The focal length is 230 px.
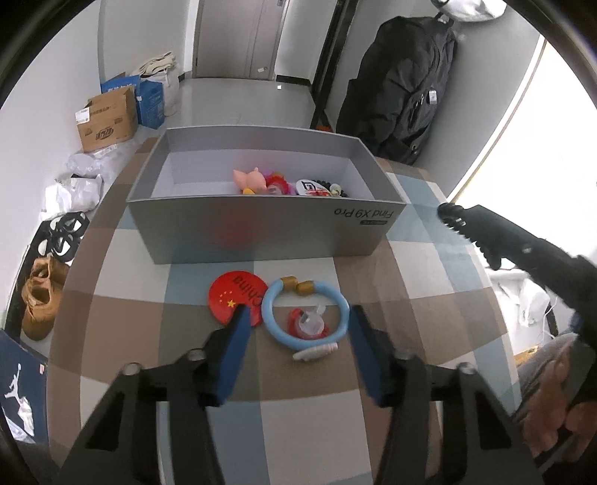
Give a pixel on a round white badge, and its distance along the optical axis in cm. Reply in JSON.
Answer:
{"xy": [308, 185], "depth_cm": 20.7}

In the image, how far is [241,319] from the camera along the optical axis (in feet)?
0.32

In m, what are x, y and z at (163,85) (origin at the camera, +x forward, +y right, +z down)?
(0.861, -0.751, -0.951)

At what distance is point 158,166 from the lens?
14.2 centimetres

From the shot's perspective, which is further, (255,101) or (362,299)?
(255,101)

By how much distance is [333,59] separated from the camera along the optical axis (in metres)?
0.67

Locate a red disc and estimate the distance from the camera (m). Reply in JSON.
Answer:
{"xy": [237, 297], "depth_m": 0.142}

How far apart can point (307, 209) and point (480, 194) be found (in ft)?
1.47

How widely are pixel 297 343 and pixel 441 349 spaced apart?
0.408 ft

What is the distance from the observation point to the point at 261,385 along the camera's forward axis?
0.12 metres

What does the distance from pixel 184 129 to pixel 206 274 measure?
0.12 metres

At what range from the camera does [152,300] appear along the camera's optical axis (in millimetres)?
131

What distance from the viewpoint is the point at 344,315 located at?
6.00 inches

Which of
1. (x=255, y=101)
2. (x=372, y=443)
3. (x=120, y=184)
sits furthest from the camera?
(x=255, y=101)

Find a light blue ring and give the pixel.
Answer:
(304, 319)

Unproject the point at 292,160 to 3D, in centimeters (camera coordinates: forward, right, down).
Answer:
(20.6, -0.5, -8.9)

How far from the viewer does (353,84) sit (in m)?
0.48

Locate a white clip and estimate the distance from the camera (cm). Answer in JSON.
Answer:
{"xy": [315, 351], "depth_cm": 12.6}

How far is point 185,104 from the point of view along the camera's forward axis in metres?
1.22

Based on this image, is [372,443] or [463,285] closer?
[372,443]

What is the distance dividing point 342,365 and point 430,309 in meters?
0.10
